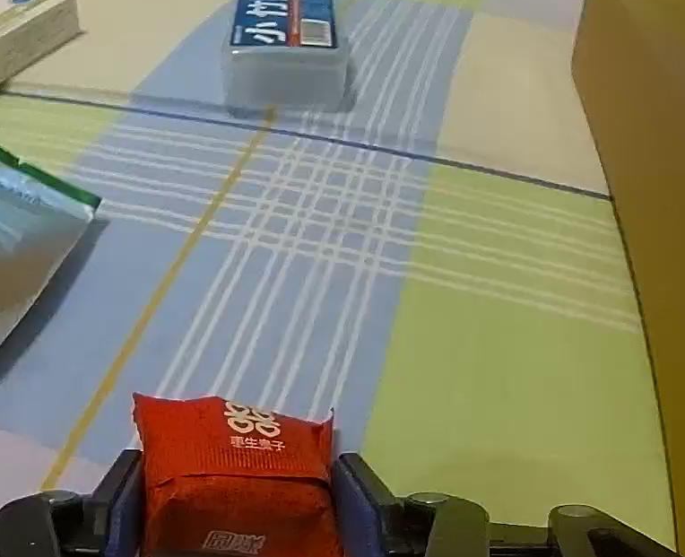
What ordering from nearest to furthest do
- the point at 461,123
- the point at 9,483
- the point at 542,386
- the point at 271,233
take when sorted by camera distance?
the point at 9,483
the point at 542,386
the point at 271,233
the point at 461,123

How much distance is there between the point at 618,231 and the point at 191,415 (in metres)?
0.196

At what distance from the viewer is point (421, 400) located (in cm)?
19.2

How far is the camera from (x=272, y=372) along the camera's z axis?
0.637 ft

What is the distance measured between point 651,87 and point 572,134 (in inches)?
3.19

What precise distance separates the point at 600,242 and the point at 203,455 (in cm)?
18.8

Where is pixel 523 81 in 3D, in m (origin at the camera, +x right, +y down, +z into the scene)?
(0.098, -0.104, 0.339)

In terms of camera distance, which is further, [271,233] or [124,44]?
[124,44]

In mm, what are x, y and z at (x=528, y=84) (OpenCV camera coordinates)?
(100, -101, 335)

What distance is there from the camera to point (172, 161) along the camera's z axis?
26.7 cm

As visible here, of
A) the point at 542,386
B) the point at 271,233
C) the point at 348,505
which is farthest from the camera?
the point at 271,233

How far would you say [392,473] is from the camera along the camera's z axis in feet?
0.570

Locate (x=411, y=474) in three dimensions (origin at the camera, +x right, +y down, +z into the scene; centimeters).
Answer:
(1.9, 5.2, 17.4)

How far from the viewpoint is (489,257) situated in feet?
0.786

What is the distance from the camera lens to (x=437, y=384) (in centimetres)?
19.7

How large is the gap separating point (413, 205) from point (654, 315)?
9.9 centimetres

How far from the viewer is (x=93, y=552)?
0.280 ft

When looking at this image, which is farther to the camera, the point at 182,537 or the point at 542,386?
the point at 542,386

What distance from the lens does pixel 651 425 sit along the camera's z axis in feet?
0.626

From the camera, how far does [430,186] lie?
266mm

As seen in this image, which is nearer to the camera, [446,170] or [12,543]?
[12,543]

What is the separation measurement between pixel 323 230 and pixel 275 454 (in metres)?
0.124
